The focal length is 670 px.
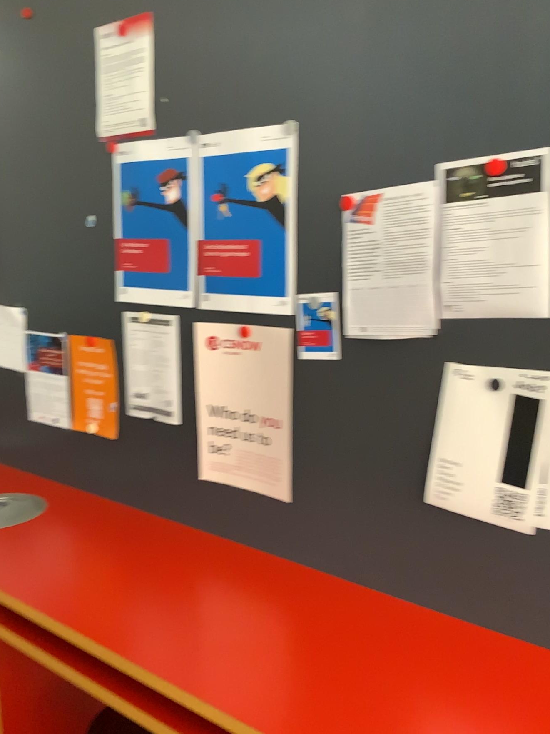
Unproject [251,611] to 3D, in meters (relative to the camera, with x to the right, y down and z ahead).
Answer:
(-0.05, 0.51, 1.41)

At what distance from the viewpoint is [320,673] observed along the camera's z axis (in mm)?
1194

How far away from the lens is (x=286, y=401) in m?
1.55

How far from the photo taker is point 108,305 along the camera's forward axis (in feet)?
6.17

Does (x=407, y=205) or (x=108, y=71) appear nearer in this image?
(x=407, y=205)

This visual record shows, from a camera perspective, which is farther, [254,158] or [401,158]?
[254,158]

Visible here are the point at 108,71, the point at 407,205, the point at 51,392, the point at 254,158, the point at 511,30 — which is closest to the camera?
the point at 511,30

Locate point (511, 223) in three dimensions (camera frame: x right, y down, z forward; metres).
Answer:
(0.43, -0.26, 1.21)

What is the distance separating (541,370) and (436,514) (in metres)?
0.37

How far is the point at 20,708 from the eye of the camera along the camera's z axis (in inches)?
70.2

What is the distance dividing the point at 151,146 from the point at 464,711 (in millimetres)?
1420

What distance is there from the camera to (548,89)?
44.7 inches

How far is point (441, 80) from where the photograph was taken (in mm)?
1243

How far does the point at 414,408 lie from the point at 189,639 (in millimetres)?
637

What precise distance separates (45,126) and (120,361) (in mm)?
722

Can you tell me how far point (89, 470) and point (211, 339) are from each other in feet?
2.18

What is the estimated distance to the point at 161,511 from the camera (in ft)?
6.08

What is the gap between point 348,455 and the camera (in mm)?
1483

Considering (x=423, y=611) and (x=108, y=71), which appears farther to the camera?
(x=108, y=71)

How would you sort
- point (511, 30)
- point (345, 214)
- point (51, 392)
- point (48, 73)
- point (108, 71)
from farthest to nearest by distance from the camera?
point (51, 392) → point (48, 73) → point (108, 71) → point (345, 214) → point (511, 30)

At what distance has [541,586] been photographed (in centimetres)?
126

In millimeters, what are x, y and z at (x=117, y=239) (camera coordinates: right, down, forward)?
(-428, -346, 1812)

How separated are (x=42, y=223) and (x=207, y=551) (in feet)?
3.58
